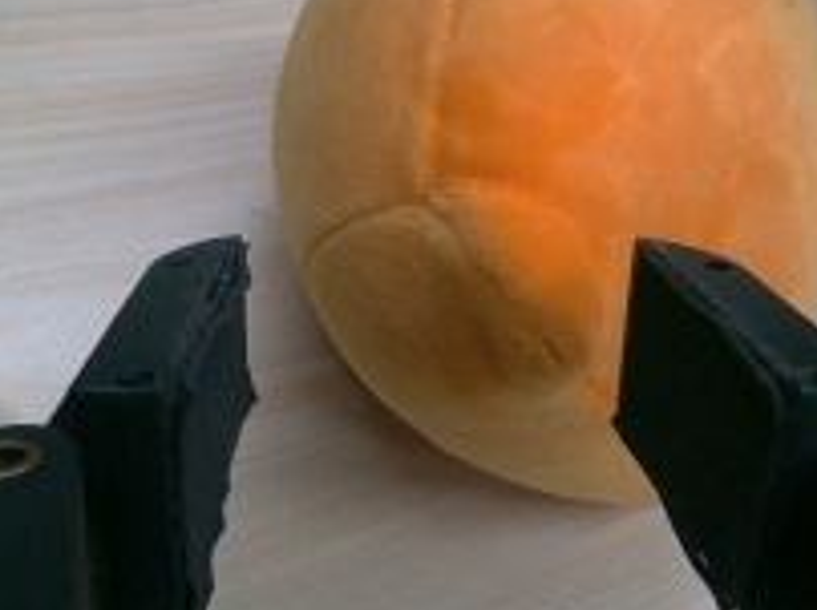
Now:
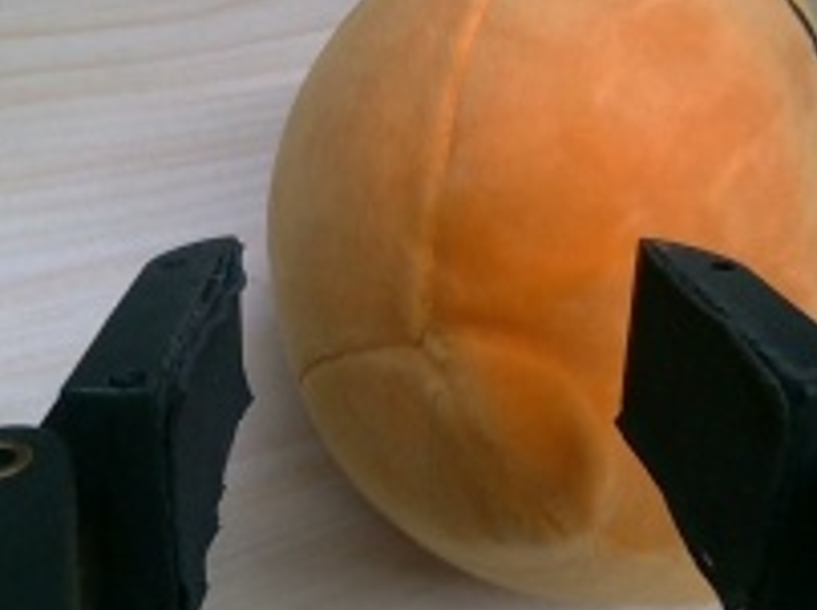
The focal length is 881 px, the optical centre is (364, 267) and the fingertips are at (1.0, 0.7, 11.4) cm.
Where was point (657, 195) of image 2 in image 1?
[649, 62]
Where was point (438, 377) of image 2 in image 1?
[442, 227]
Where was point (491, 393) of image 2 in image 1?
[494, 231]
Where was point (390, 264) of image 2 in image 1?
[395, 128]
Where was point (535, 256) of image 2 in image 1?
[535, 113]
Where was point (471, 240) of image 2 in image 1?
[473, 100]
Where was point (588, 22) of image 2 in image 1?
out of view
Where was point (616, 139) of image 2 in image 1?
[610, 9]
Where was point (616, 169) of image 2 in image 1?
[610, 35]
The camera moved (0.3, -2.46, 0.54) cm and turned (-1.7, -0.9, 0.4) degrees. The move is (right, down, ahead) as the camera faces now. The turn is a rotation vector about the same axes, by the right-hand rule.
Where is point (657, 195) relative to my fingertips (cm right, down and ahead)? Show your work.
In image 1: (649, 62)
Lens distortion: small
Corrected for the turn = (649, 62) rotated by (1.7, 0.9, -0.4) degrees = (665, 31)
Shift in y = 31 - 195 = -164 px
Pixels from centre = 31 - 267 = -236 px
Depth = (focal length · move down - pixels from centre · move ahead) / shift = (881 · (-2.46) - (-236) · 0.54) / (-164) = (-2167.26 - (-127.44)) / (-164) = -2039.82 / (-164) = 12.4 cm
Right of the camera = (x - centre x) · depth / focal length = (657 - 364) · 12.4 / 881 = 4.1 cm
Down from the camera = (y - centre y) · depth / focal length = (195 - 267) · 12.4 / 881 = -1.0 cm
Offset = (right, down, depth) - fingertips = (4.1, -1.0, 12.4) - (1.0, 0.7, 11.4) = (3.1, -1.7, 1.0) cm
Would closing now pinch that exact spot? no
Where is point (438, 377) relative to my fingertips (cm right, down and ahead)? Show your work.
In image 1: (442, 227)
Lens distortion: small
Corrected for the turn = (442, 227) rotated by (1.7, 0.9, -0.4) degrees = (456, 200)
Shift in y = 200 - 377 = -177 px
Pixels from centre = 200 - 267 = -67 px
Depth = (focal length · move down - pixels from centre · move ahead) / shift = (881 · (-2.46) - (-67) · 0.54) / (-177) = (-2167.26 - (-36.18)) / (-177) = -2131.08 / (-177) = 12.0 cm
Right of the camera = (x - centre x) · depth / focal length = (438 - 364) · 12.0 / 881 = 1.0 cm
Down from the camera = (y - centre y) · depth / focal length = (377 - 267) · 12.0 / 881 = 1.5 cm
Offset = (right, down, depth) - fingertips = (1.0, 1.5, 12.0) - (1.0, 0.7, 11.4) = (0.0, 0.8, 0.6) cm
Would closing now pinch that exact spot? yes
